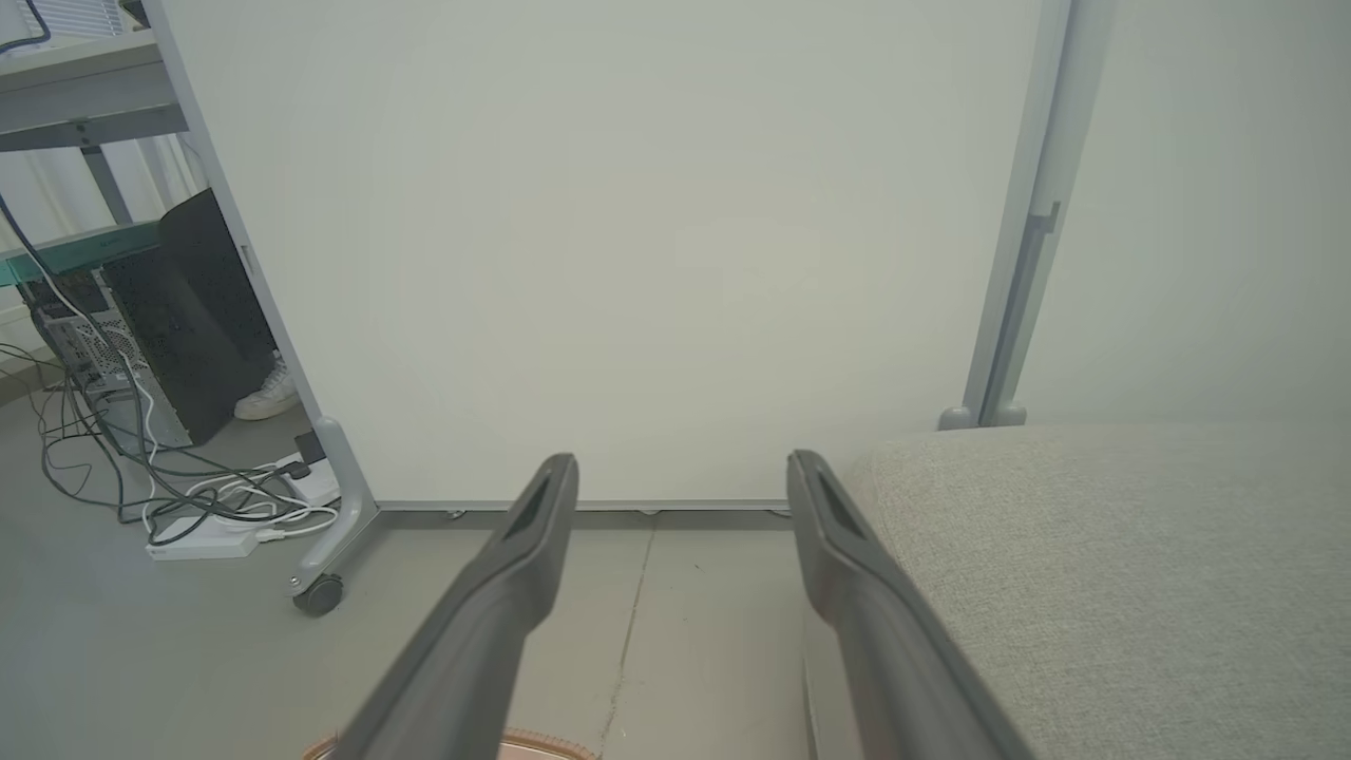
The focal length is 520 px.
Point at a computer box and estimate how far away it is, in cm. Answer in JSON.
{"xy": [166, 297], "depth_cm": 118.5}
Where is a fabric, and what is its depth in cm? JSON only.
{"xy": [1123, 555], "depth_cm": 28.9}
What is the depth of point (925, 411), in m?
0.723
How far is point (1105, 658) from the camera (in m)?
0.239
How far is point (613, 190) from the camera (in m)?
0.618
